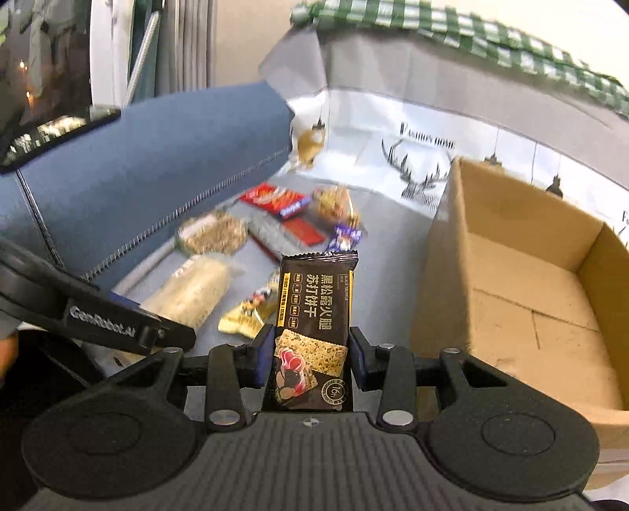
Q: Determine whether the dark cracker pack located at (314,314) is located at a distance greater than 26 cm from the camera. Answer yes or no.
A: no
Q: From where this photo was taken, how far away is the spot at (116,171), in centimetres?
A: approx. 23.9 cm
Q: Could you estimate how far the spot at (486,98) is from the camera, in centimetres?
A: approx. 47.7 cm
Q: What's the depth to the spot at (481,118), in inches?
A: approx. 19.6 in
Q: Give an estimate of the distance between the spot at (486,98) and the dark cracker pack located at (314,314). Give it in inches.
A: approx. 24.9 in
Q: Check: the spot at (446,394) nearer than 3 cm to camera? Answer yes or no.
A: no
